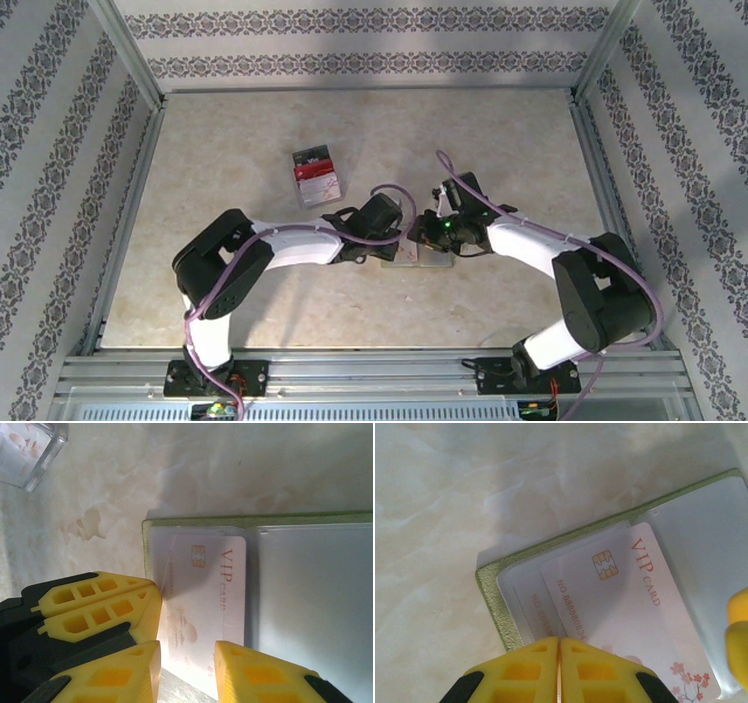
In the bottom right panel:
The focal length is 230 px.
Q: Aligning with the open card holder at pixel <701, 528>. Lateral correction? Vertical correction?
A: right: 7.4 centimeters, up: 3.7 centimeters
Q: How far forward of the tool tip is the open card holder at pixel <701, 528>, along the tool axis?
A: around 4.6 centimeters
